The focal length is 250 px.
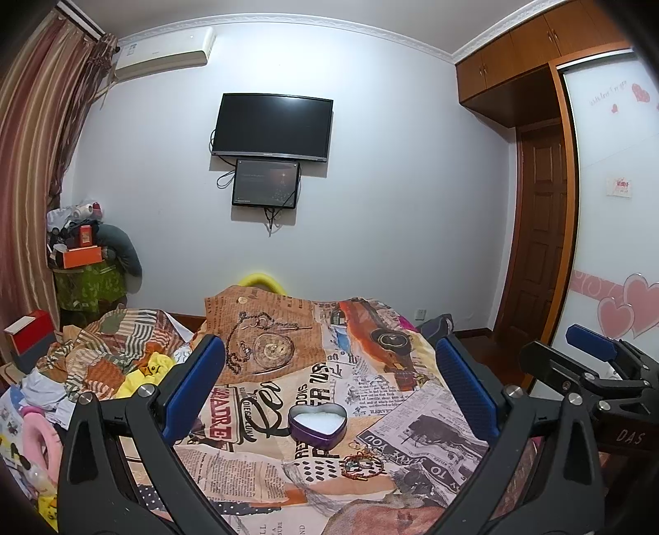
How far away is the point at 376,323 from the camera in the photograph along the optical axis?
94.9 centimetres

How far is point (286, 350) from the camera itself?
732mm

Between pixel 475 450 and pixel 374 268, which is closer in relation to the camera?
pixel 475 450

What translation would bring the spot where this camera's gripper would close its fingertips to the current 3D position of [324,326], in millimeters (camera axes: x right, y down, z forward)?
(-19, 174, 720)

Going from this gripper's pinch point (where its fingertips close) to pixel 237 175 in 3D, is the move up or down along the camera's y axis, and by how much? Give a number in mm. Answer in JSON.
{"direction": "up", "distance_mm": 576}

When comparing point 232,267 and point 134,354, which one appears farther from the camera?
point 232,267

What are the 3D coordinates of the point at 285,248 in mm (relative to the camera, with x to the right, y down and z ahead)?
(-289, -106, 1607)

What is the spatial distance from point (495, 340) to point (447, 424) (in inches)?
83.47

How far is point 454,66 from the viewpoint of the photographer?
1.518 m

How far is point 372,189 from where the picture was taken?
5.348 feet

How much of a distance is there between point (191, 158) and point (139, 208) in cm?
51.2

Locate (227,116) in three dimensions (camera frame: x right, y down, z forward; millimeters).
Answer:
(-640, -927, 1287)

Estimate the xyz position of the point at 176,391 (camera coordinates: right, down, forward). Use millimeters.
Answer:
(-54, 45, 69)

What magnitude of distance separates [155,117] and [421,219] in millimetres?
2088

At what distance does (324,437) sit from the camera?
12.58 inches

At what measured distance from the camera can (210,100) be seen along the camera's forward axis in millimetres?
1302

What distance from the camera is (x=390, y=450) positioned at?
0.321 metres

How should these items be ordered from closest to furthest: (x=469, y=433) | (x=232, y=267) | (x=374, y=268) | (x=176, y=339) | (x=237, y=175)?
1. (x=469, y=433)
2. (x=176, y=339)
3. (x=237, y=175)
4. (x=232, y=267)
5. (x=374, y=268)

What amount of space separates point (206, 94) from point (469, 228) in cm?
223.2

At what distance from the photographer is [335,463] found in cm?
28.8

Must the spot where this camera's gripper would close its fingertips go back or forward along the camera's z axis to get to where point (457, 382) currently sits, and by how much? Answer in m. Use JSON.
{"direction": "back", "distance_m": 0.043}

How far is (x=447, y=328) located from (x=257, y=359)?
56.90 inches

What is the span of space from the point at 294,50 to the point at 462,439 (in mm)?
2163

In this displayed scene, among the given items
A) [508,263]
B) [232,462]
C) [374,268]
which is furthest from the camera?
[508,263]

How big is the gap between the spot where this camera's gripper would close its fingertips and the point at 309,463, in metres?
0.295

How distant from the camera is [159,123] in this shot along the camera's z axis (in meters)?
1.254

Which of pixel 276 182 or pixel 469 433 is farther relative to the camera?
pixel 276 182
